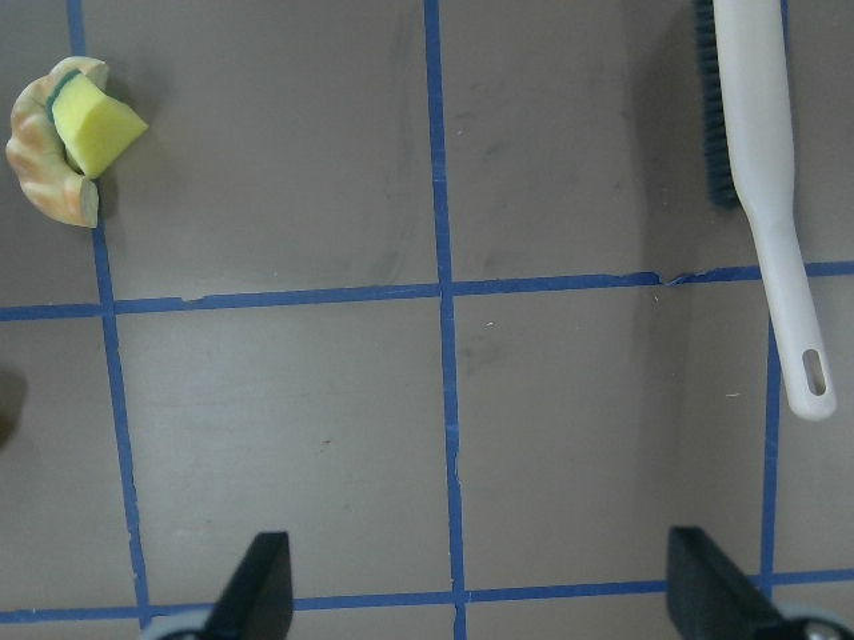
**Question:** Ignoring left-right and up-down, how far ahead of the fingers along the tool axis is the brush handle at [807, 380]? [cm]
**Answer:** Still 20.6cm.

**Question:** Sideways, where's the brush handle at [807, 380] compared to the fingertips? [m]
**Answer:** Should be 0.212m to the right.

